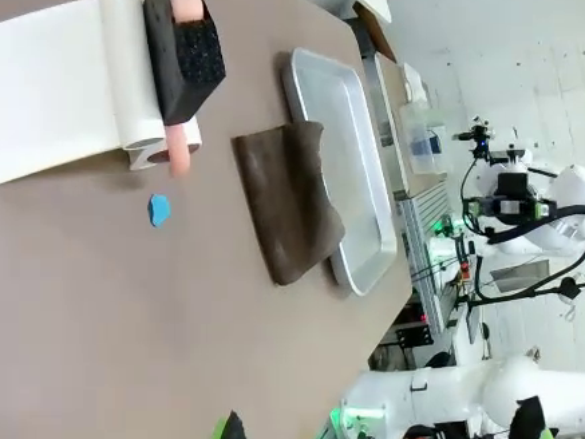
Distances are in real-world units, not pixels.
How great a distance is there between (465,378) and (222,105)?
2.192 ft

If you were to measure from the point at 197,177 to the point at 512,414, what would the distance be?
66.0 centimetres

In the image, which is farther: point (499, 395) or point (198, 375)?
point (499, 395)

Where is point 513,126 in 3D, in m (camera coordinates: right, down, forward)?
(1.584, -0.706, 3.250)

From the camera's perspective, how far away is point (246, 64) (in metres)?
0.562

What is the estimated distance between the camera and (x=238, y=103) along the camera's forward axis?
52.7cm

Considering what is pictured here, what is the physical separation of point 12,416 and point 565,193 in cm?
91.0

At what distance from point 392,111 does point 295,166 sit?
56.75 inches

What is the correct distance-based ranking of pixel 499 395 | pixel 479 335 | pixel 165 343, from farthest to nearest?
1. pixel 479 335
2. pixel 499 395
3. pixel 165 343

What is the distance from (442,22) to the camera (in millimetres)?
3332

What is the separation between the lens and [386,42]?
323.9 cm

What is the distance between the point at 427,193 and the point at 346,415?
1538mm

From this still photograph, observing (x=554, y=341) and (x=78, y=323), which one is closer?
(x=78, y=323)

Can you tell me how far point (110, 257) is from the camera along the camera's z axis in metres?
0.330

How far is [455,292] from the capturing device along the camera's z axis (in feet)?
7.267

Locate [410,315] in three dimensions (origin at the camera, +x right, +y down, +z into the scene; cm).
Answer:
(49.6, 40.2, 198.7)

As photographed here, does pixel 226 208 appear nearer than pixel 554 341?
Yes

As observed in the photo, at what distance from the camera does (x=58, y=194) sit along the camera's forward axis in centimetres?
29.8

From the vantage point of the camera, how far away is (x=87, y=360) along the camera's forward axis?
291 millimetres

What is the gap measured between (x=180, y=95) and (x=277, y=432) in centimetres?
36.5

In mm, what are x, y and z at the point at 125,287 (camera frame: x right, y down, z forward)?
(-122, 47, 337)

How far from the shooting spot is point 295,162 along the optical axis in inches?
22.73

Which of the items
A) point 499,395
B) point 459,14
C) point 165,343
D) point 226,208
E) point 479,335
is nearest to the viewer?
point 165,343
